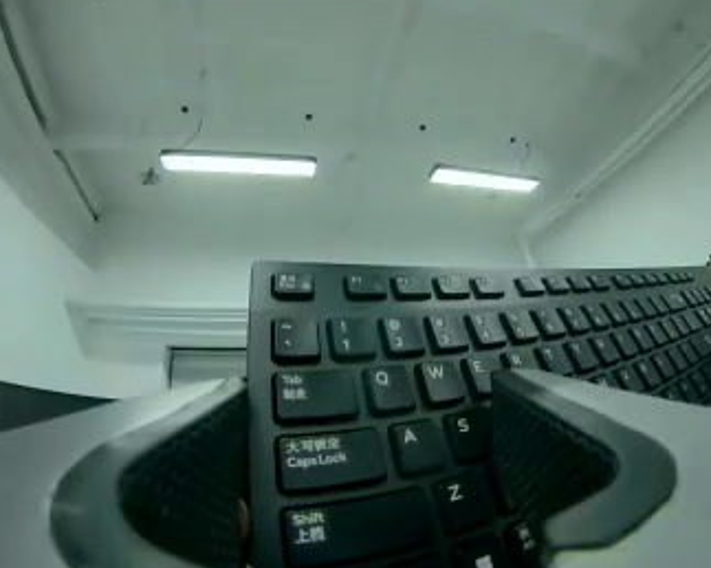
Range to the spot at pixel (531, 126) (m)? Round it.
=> 3.0 m
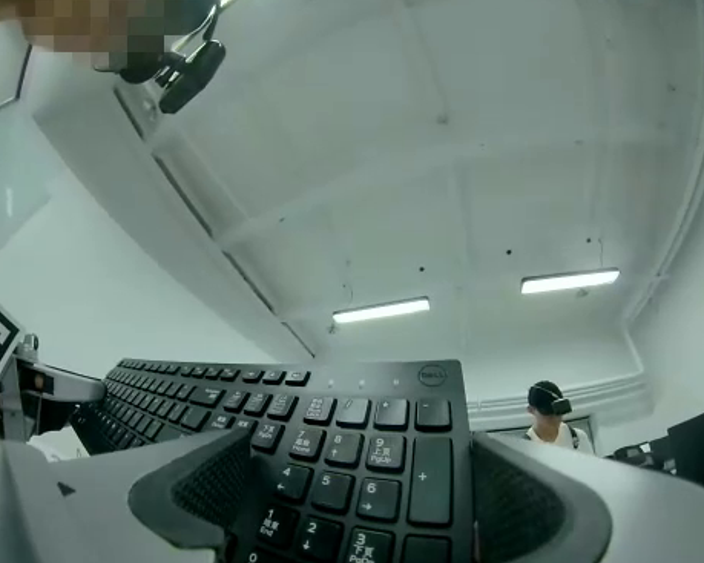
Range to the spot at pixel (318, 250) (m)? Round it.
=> 3.0 m
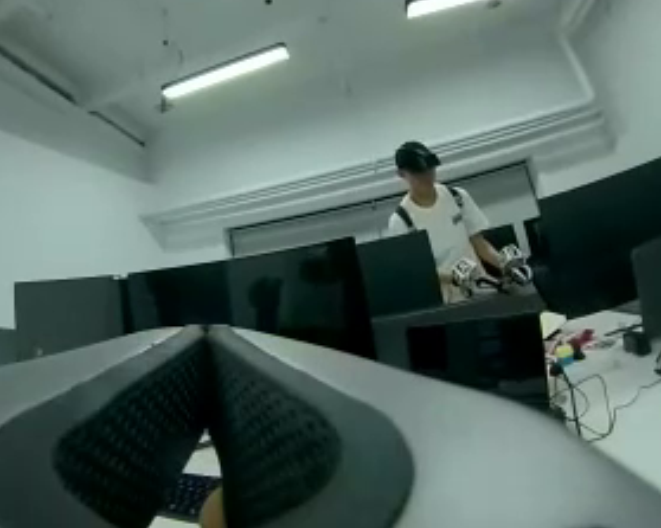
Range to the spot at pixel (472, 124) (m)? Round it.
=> 3.6 m
